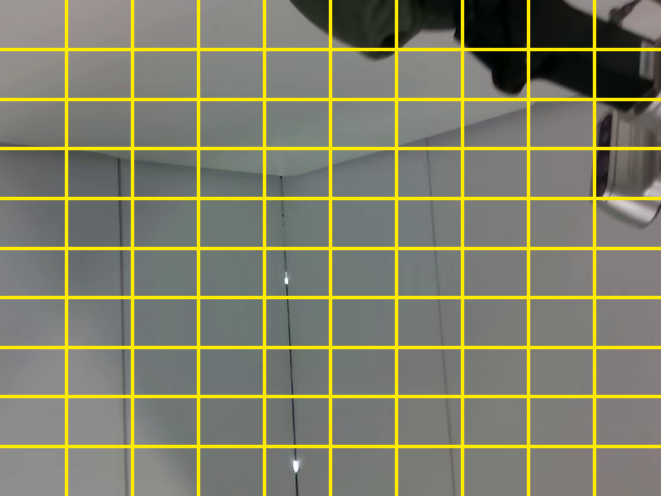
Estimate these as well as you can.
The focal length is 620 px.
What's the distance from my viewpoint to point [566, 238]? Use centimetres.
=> Somewhere near 95.7 cm.
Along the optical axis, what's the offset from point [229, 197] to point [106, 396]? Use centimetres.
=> Depth difference is -24.4 cm.
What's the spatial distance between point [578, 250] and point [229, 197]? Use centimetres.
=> Close to 67.4 cm.
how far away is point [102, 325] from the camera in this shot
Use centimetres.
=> Close to 104.5 cm.
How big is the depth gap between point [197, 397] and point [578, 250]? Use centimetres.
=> Roughly 22.6 cm.
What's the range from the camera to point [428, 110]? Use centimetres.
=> 94.5 cm or so.
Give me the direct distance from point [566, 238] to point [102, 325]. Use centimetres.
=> Around 75.4 cm, point to point.
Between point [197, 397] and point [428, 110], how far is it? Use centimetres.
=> It comes to 66.5 cm.
